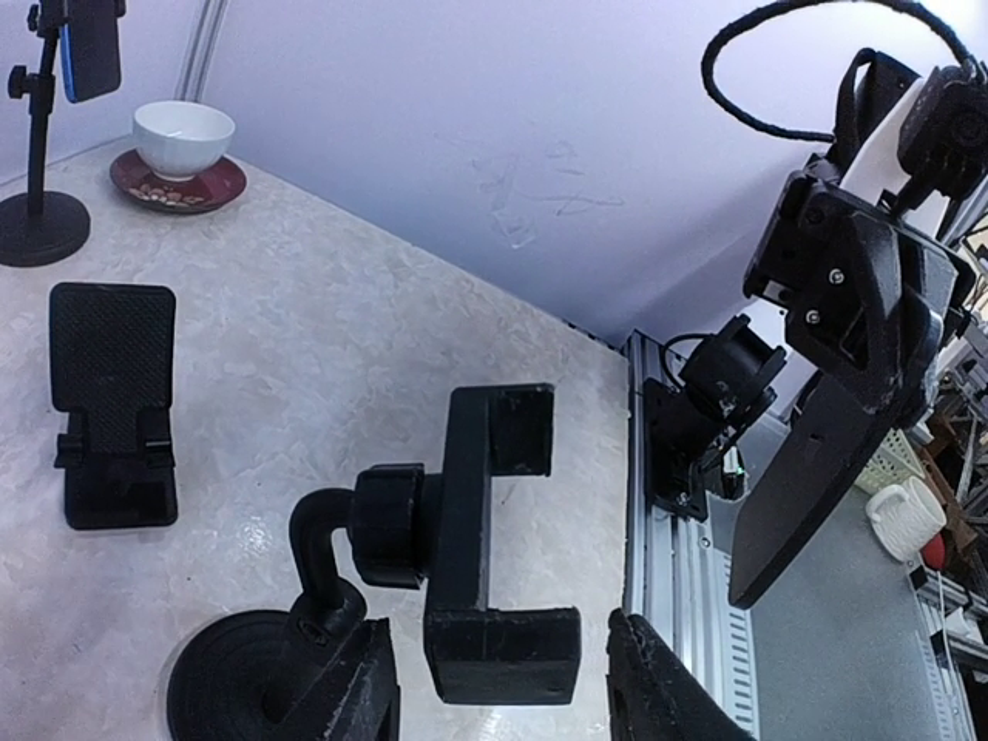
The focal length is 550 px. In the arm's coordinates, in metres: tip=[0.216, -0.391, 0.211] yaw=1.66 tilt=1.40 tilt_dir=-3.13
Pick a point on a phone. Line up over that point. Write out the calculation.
Phone: at (90, 39)
Going straight down, the gripper lands: below the image
Gap right in the image ≈ -0.316 m
Gap up in the image ≈ 0.307 m
Image right, in the arm's axes = (cos(yaw), sin(yaw)) = (cos(1.66), sin(1.66)) = (-0.089, 0.996)
Image up, in the arm's axes = (-sin(yaw), cos(yaw)) = (-0.996, -0.089)
Move = gap right × image right + gap up × image up = -0.316 × (-0.089, 0.996) + 0.307 × (-0.996, -0.089) = (-0.278, -0.342) m
Goal = tip + move = (0.216, -0.391) + (-0.278, -0.342) = (-0.062, -0.733) m
Distance to move = √((-0.278)² + (-0.342)²) = 0.441 m
Lined up already (within 0.02 m)? 0.441 ≥ 0.02, so no
